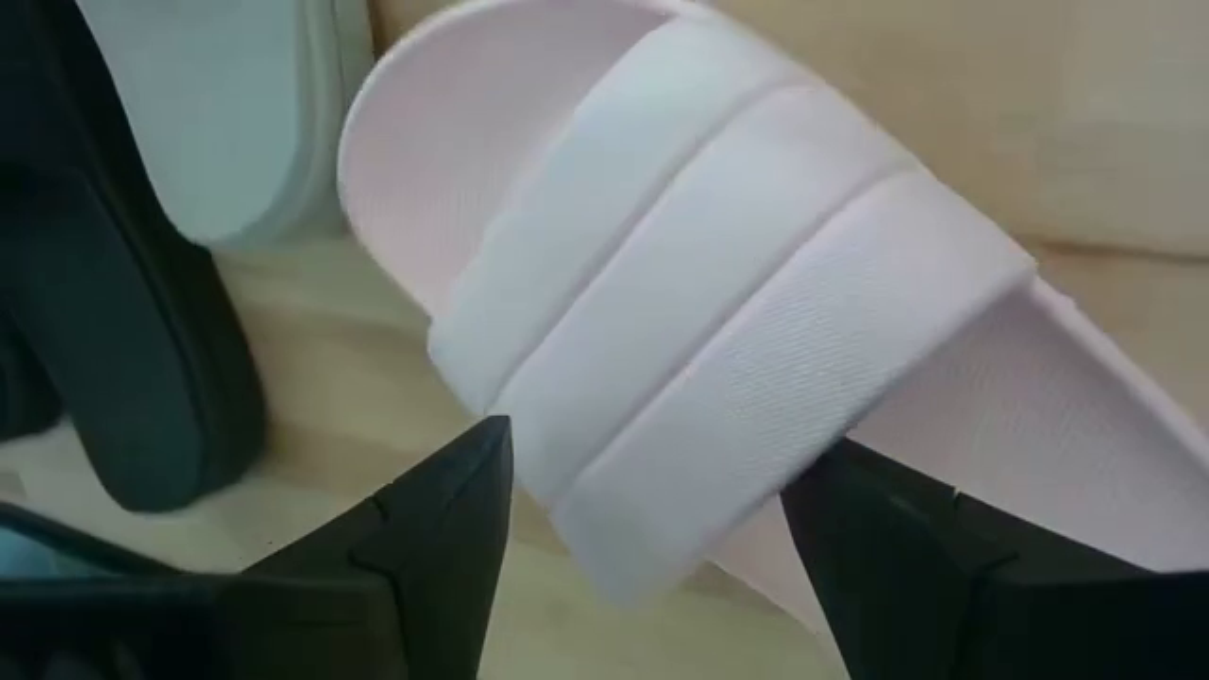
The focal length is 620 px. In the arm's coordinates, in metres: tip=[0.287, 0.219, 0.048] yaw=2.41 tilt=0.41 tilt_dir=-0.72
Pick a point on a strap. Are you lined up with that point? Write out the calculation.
Strap: at (758, 359)
Where the gripper would land: (661, 443)
Gap right in the image: about 0.015 m
Gap up in the image: about 0.018 m
Image right, in the arm's axes = (cos(yaw), sin(yaw)) = (cos(2.41), sin(2.41)) = (-0.744, 0.668)
Image up, in the arm's axes = (-sin(yaw), cos(yaw)) = (-0.668, -0.744)
Move = gap right * image right + gap up * image up = 0.015 * (-0.744, 0.668) + 0.018 * (-0.668, -0.744) = (-0.023, -0.003) m
Goal = tip + move = (0.287, 0.219) + (-0.023, -0.003) = (0.264, 0.216) m
Length of the move = sqrt((-0.023)^2 + (-0.003)^2) = 0.023 m
Lined up (within 0.02 m)? 0.023 >= 0.02, so no
